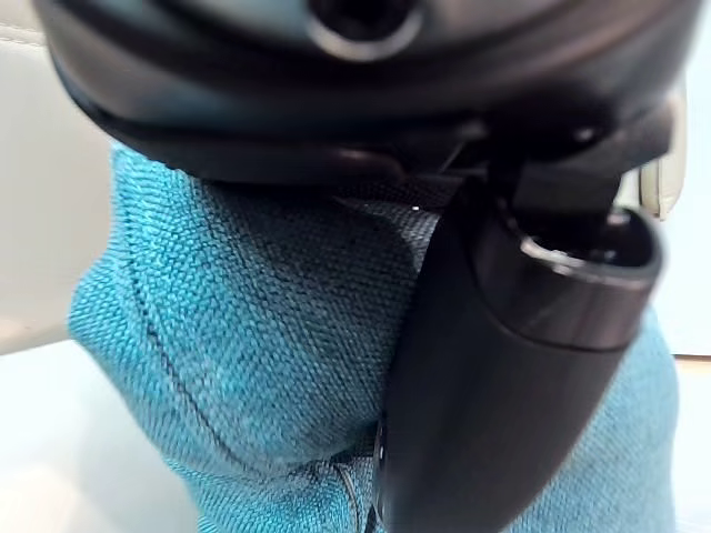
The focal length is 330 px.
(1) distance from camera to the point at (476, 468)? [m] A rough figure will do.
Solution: 0.06 m.
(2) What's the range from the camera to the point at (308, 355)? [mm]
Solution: 63 mm.
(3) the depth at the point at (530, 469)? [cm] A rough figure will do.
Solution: 6 cm.
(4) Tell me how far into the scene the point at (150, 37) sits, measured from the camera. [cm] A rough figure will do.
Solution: 4 cm.
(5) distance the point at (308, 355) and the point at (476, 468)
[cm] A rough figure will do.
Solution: 4 cm.
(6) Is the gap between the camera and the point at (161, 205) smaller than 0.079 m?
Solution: Yep.
